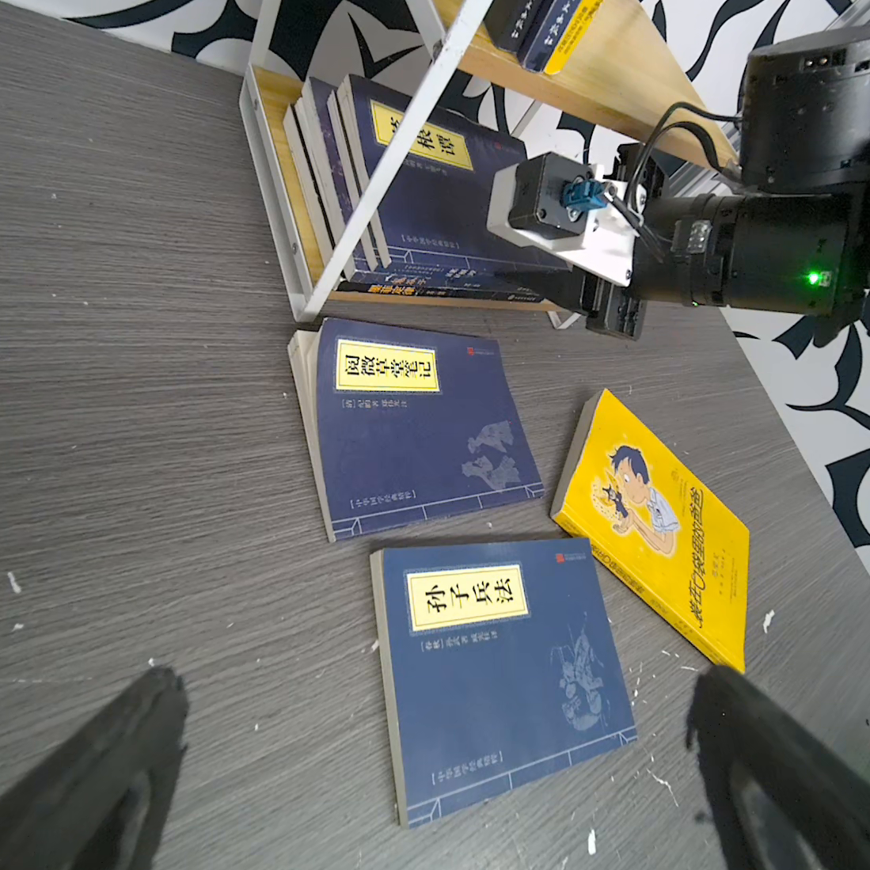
### Suppose the navy book located at (507, 703) and the yellow book located at (666, 534) switched positions. On which side of the yellow book located at (666, 534) would the navy book located at (507, 703) then be, right or left?
right

### Sweeping a sheet leftward across the whole view, which ends up covered first: the yellow book located at (666, 534) or the navy book located at (507, 703)?
the yellow book

### To crop the yellow book located at (666, 534) out of the photo while keeping the navy book located at (507, 703), which edge should you trim from: bottom or top?
top

